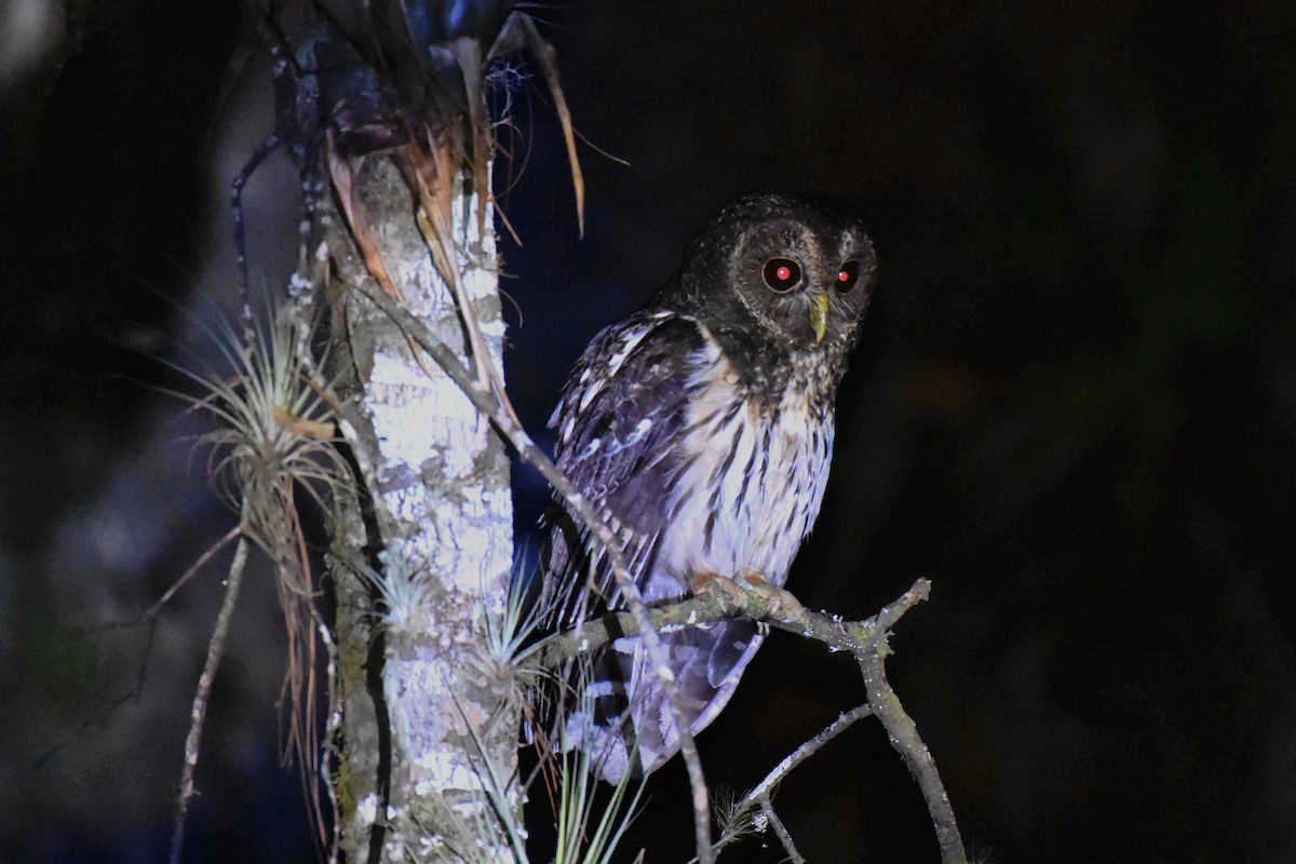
> Straight-line distance, the owl at [701, 459] to pixel [981, 72]?
30.9 cm
> Straight-line distance, pixel [755, 475] to pixel [297, 63]?
33.6 cm
> Are the camera and the owl at [701, 459] separated by more than 120 cm? Answer yes or no.
no
> What's the distance from my viewpoint to pixel [297, 63]?
73.4 cm
